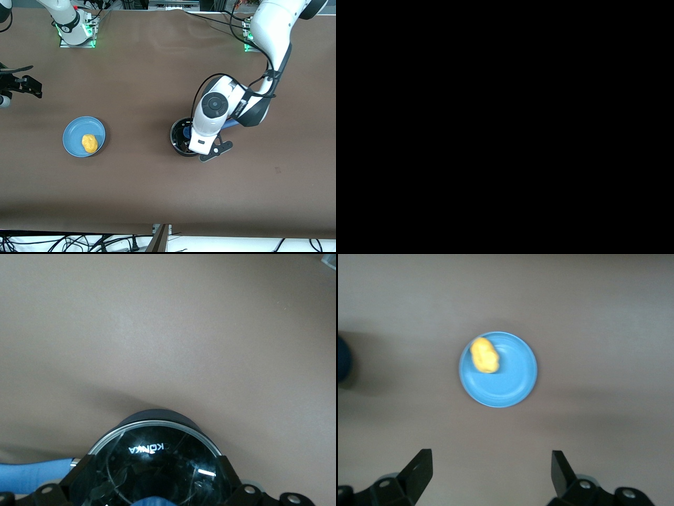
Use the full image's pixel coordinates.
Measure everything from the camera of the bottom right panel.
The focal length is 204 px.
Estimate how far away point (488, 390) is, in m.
0.548
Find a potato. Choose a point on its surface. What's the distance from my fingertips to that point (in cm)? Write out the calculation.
Where the fingertips would meet: pixel (493, 454), depth ~ 16.4 cm
Potato: pixel (484, 355), depth ~ 49.0 cm
Forward = object depth - fingertip depth = 49.0 - 16.4 = 32.6 cm
Right of the fingertips ~ -4.5 cm
Down from the fingertips ~ -12.0 cm
Straight-line distance = sqrt(forward**2 + right**2 + down**2) = sqrt(32.6**2 + (-4.5)**2 + (-12.0)**2) = 35.0 cm
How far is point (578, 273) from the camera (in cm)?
50.0
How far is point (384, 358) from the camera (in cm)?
55.9
